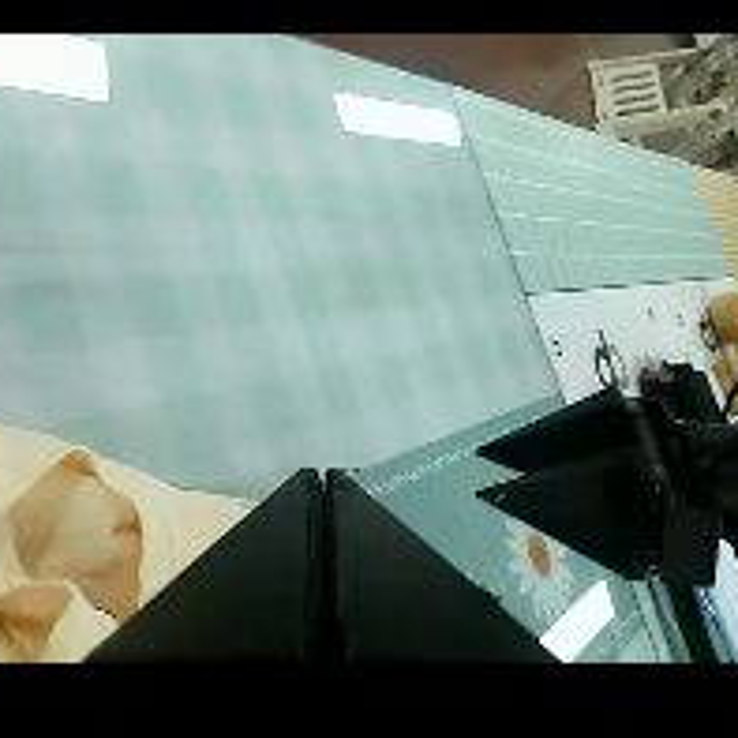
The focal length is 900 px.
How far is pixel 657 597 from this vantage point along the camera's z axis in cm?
99.7

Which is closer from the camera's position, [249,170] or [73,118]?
[73,118]

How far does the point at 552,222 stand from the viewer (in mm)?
1132

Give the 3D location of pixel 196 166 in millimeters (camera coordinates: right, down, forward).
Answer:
(-118, -138, 610)

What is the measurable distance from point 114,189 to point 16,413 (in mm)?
168

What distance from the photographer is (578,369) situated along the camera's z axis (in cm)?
104.5

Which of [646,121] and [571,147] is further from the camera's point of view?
[646,121]

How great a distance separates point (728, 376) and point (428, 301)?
3.146ft

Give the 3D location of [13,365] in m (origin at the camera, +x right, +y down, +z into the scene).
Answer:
(-0.178, -0.002, 0.443)

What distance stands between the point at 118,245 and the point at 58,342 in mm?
84

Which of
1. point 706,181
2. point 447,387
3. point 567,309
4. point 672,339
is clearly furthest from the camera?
point 706,181

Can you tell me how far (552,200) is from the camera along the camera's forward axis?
1158 millimetres

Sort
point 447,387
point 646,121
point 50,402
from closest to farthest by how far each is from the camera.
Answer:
1. point 50,402
2. point 447,387
3. point 646,121

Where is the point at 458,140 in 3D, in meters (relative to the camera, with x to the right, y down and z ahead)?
(0.098, -0.250, 0.987)

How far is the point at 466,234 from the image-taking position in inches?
36.29

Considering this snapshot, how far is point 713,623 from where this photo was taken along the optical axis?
3.321 ft

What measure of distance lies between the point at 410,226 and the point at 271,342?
0.267 metres

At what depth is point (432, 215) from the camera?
875 millimetres

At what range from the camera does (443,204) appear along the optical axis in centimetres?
90.4

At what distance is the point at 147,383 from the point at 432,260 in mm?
397

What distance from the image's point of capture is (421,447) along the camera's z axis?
72.1 centimetres

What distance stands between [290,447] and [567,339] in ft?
1.775

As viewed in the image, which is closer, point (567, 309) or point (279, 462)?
point (279, 462)
